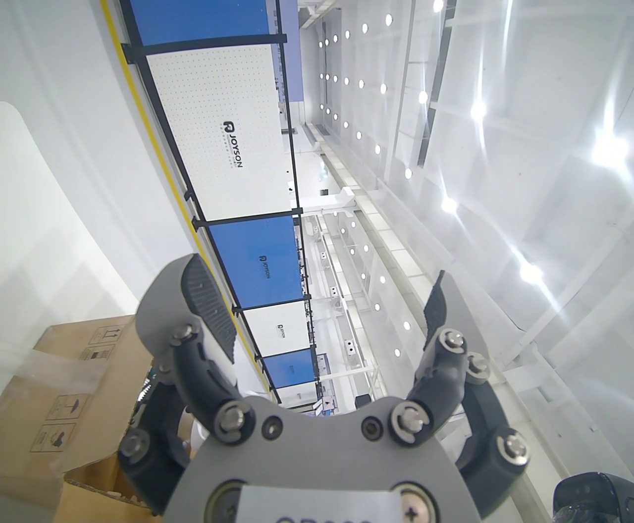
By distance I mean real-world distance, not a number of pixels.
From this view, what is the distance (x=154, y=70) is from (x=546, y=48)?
377.4 cm

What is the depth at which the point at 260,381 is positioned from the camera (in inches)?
177.93

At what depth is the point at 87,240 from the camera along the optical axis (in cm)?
48.5

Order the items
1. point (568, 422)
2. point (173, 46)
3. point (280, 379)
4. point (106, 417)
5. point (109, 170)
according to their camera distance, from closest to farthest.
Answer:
point (106, 417) < point (109, 170) < point (173, 46) < point (568, 422) < point (280, 379)

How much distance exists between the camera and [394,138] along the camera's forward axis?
449.2 centimetres

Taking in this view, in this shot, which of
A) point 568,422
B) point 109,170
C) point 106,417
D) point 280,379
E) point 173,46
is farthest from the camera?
point 280,379

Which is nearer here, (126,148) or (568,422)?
(126,148)

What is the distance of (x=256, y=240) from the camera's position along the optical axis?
2.926 meters

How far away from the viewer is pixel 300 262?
3.269 m

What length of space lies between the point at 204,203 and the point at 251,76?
1288 mm

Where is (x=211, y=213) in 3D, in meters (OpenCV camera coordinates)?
(-1.223, -0.537, 2.599)

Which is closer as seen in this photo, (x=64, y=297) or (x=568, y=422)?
(x=64, y=297)

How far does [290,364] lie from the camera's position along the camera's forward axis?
4652 millimetres

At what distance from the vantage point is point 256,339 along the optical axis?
417.6 cm

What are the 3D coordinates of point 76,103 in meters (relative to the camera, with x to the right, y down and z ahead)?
(-1.340, -0.862, 1.159)

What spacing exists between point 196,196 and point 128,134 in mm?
869

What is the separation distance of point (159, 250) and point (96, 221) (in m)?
0.629

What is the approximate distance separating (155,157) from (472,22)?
4107 millimetres

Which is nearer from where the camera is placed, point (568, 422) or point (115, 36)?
point (115, 36)

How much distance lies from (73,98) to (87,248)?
1.360 meters

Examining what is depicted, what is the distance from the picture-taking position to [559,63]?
2.045 meters

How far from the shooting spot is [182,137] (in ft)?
6.877

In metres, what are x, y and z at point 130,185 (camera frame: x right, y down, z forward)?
(-1.344, -0.531, 1.598)
